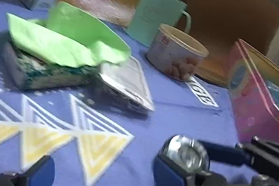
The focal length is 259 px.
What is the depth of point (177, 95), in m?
0.33
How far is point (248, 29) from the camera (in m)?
0.56
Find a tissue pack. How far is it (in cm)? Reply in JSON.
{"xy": [46, 70], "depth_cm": 21.8}
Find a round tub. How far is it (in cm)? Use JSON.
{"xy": [177, 52], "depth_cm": 35.0}
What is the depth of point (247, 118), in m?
0.32
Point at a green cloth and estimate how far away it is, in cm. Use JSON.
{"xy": [67, 35], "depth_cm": 28.0}
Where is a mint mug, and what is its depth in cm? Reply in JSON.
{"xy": [157, 15], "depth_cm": 42.1}
